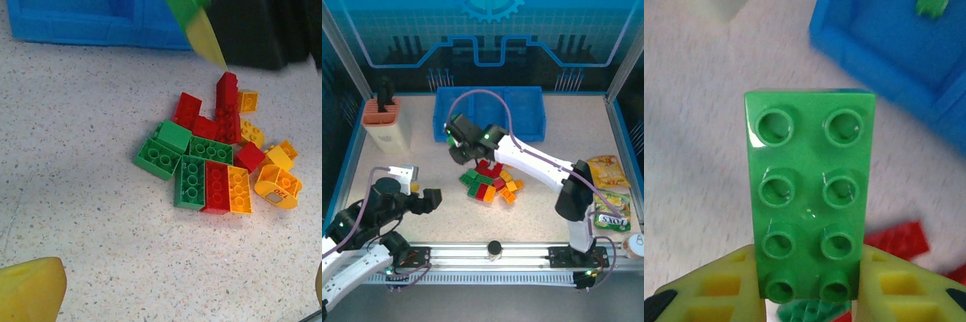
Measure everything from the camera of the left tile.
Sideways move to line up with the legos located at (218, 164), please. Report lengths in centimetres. right 3.6 cm
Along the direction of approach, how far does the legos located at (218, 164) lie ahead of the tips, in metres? around 0.260 m
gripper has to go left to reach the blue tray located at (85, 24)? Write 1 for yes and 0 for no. 1
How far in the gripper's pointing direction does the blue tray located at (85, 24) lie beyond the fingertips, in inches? around 12.3 in
